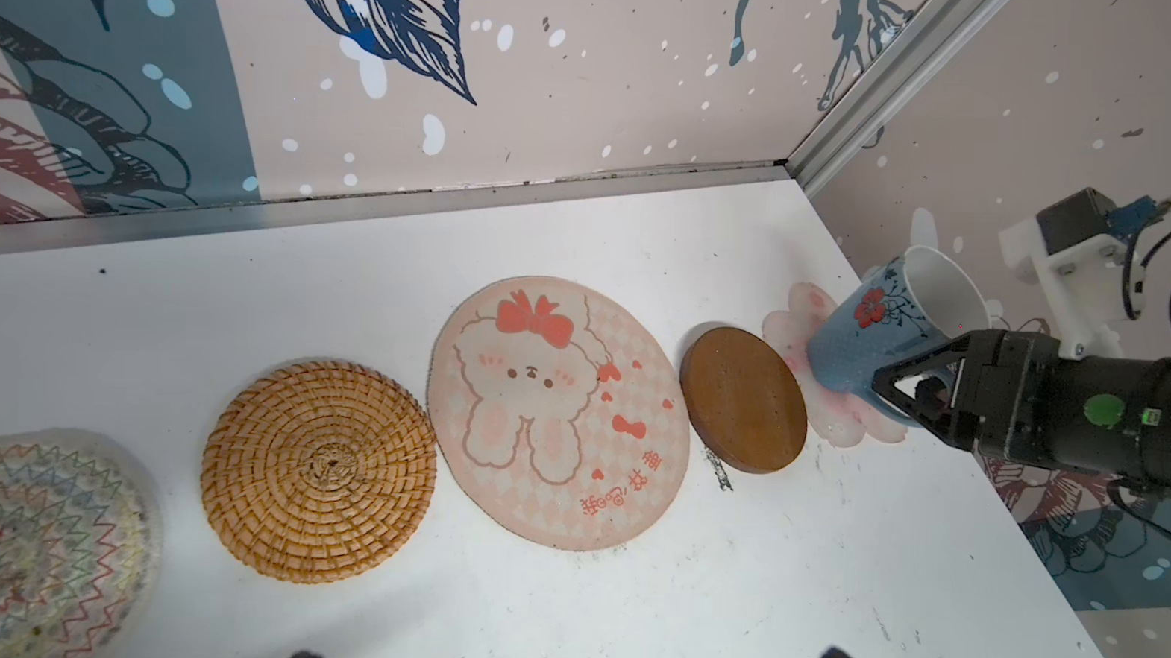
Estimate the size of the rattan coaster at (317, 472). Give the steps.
True size ~ 10.6 cm
Edges: (309, 583), (328, 361)
Apparent size = sqrt((328 - 309)**2 + (583 - 361)**2) = 223 px
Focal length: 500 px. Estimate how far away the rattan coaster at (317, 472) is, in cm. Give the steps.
Distance from the camera = focal length * true size / apparent size = 500 * 10.6 / 223 = 23.8 cm
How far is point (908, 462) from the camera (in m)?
0.436
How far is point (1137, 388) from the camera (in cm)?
24.4
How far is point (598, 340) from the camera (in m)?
0.358
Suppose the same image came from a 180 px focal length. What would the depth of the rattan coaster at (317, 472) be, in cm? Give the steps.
Distance from the camera = focal length * true size / apparent size = 180 * 10.6 / 223 = 8.6 cm
